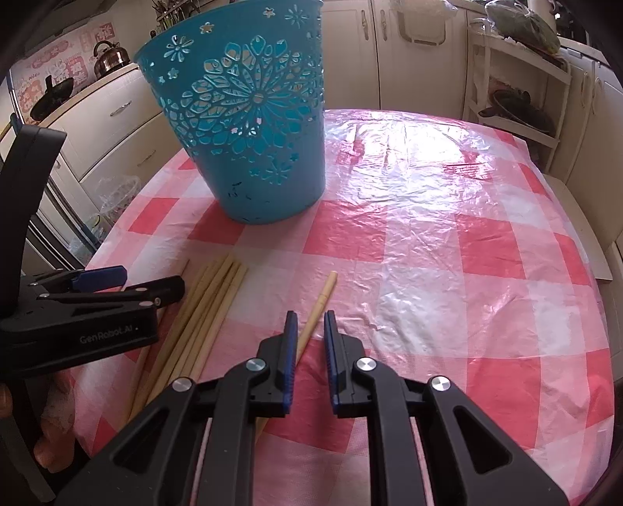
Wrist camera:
Which of pixel (386, 297) and pixel (307, 415) is at the greater distance from the camera? pixel (386, 297)
what depth is pixel (116, 313) at 78mm
Find the distance between pixel (154, 244) and the camera. 195mm
How far is pixel (116, 313) to pixel (221, 191)? 113mm
Need the farther of pixel (221, 191) and pixel (263, 118) from the camera. pixel (221, 191)
camera to pixel (419, 278) distance pls 136mm
Taking depth into account, what's the distance between pixel (307, 415) and pixel (386, 297)? 78mm
